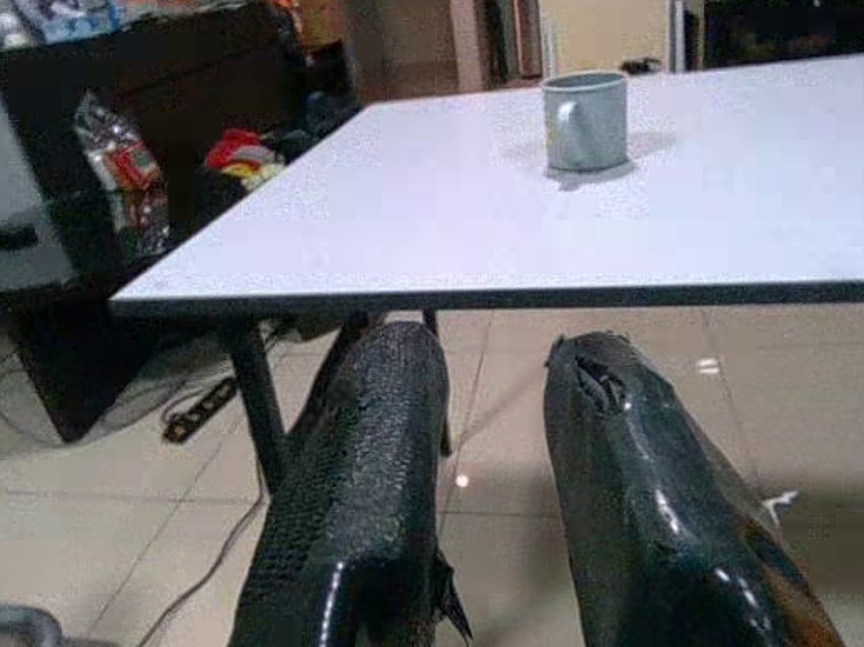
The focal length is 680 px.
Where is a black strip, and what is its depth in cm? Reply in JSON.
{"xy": [863, 290], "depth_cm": 40.9}
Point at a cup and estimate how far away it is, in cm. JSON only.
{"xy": [586, 104], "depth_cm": 60.5}
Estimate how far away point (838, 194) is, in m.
0.520
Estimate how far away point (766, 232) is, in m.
0.481
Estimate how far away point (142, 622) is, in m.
1.016
